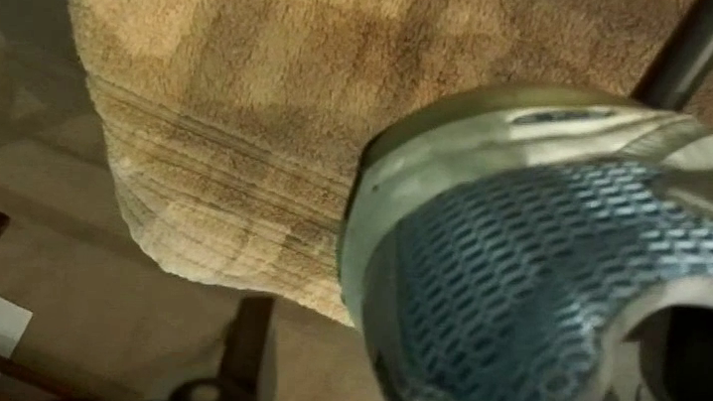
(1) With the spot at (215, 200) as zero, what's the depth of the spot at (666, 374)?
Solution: -8.7 inches
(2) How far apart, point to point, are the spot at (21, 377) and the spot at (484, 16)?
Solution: 45.9 inches
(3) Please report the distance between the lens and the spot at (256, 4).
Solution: 13.2 inches
